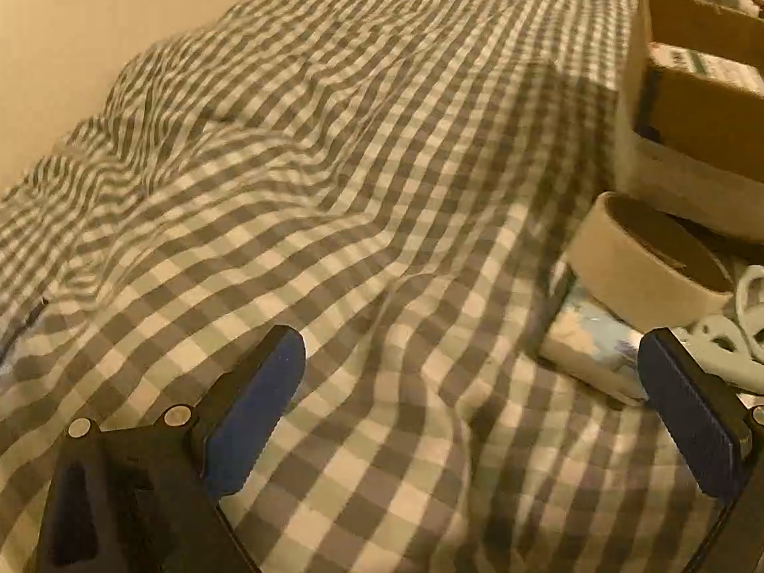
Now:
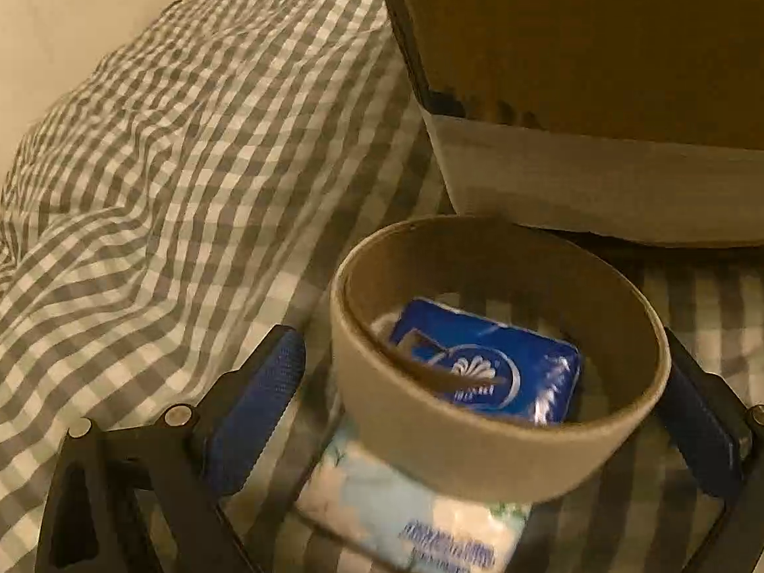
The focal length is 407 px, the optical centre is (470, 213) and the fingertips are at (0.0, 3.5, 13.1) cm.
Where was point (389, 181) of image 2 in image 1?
[568, 170]
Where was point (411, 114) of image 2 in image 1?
[574, 134]
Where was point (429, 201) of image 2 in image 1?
[586, 190]
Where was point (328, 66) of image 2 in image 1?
[501, 80]
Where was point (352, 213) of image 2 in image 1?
[549, 183]
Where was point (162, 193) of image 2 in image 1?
[343, 134]
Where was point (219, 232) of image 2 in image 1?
[428, 174]
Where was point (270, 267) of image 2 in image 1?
[489, 203]
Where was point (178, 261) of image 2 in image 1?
[379, 187]
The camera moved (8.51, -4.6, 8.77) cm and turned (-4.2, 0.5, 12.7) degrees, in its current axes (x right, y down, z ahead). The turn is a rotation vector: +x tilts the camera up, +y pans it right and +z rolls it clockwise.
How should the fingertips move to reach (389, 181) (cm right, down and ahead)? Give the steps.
In image 1: (568, 170)
Lens distortion: small
Without the rotation = (568, 170) rotated by (4.2, -0.5, -12.7) degrees = (550, 119)
Disparity in x = 550 − 389 = 161 px
Pixels from centre = 550 − 470 = 80 px
Depth = (focal length × move right − pixels from centre × move ahead) ÷ disparity = (407 × 8.51 − 80 × 8.77) ÷ 161 = (3463.57 − 701.6) ÷ 161 = 2761.97 ÷ 161 = 17.2 cm
Right of the camera = (x − centre x) × depth ÷ focal length = (389 − 470) × 17.2 ÷ 407 = -3.4 cm
Down from the camera = (y − centre y) × depth ÷ focal length = (181 − 213) × 17.2 ÷ 407 = -1.4 cm
From the fingertips = (right, down, depth) − fingertips = (-3.4, -1.4, 17.2) − (0.0, 3.5, 13.1) = (-3.4, -4.9, 4.1) cm
Would the fingertips close on that exact spot? no
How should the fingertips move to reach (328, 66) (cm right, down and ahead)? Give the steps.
In image 1: (501, 80)
Lens distortion: too large to triangulate
Depth ≈ 23.6 cm
Right of the camera ≈ -9.0 cm
Down from the camera ≈ -9.4 cm
From the fingertips = (right, down, depth) − fingertips = (-9.0, -9.4, 23.6) − (0.0, 3.5, 13.1) = (-9.0, -12.9, 10.5) cm
Would the fingertips close on that exact spot? no
